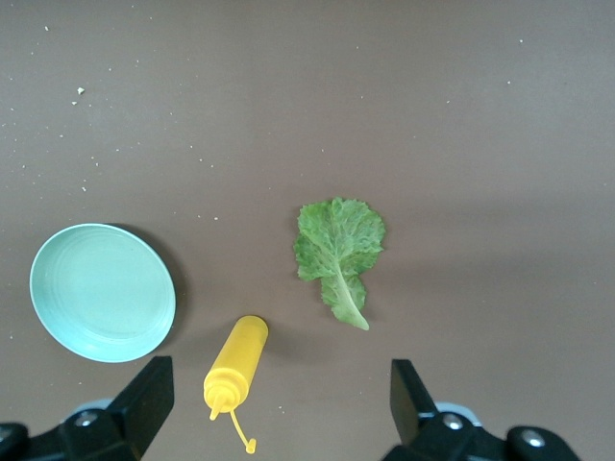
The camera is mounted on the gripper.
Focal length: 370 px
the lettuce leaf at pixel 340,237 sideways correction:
Right: 0.052 m.
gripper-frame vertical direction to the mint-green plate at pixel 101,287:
Down.
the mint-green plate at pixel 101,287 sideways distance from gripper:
Left: 0.276 m.
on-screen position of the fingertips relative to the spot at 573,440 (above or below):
Above.
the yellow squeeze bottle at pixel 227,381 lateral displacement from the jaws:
Left: 0.070 m.
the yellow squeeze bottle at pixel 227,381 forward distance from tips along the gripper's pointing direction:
0.195 m.
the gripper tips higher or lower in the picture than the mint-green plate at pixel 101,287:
Lower.
